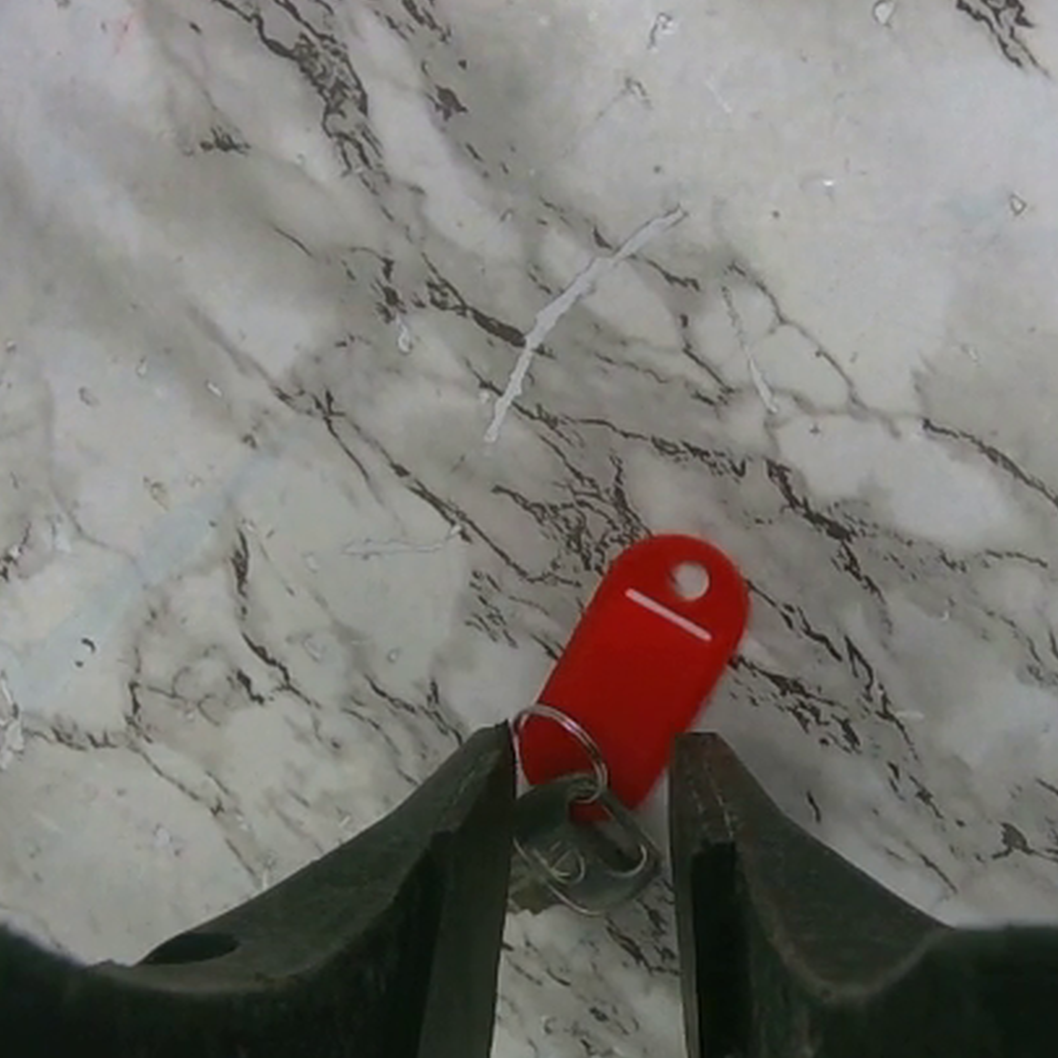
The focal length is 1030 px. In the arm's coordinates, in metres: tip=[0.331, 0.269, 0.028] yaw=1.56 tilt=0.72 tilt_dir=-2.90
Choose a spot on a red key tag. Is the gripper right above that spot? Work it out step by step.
Red key tag: pixel (665, 618)
Where the gripper would land: (602, 733)
Gap right in the image ≈ 0.010 m
Gap up in the image ≈ 0.018 m
Image right, in the arm's axes = (cos(yaw), sin(yaw)) = (cos(1.56), sin(1.56)) = (0.011, 1.000)
Image up, in the arm's axes = (-sin(yaw), cos(yaw)) = (-1.000, 0.011)
Move = gap right * image right + gap up * image up = 0.010 * (0.011, 1.000) + 0.018 * (-1.000, 0.011) = (-0.018, 0.010) m
Goal = tip + move = (0.331, 0.269) + (-0.018, 0.010) = (0.313, 0.279) m
Length of the move = sqrt((-0.018)^2 + 0.010^2) = 0.021 m
Lined up (within 0.02 m)? 0.021 >= 0.02, so no
